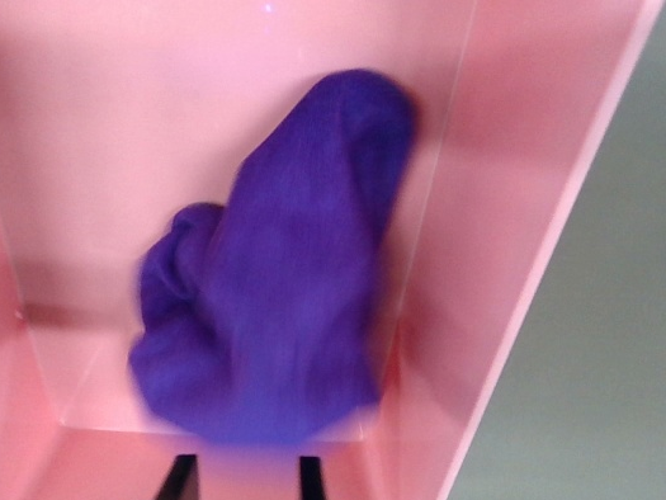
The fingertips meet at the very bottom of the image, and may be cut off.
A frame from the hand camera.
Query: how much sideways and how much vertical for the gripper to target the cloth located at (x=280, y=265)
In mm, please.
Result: 10 mm right, then 71 mm up.
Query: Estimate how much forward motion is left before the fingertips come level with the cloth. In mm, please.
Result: About 51 mm.
